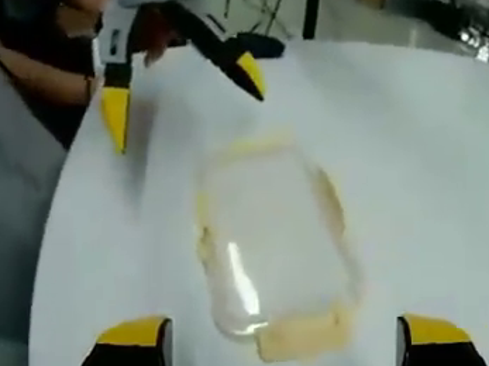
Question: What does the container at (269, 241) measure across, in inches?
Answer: 4.5

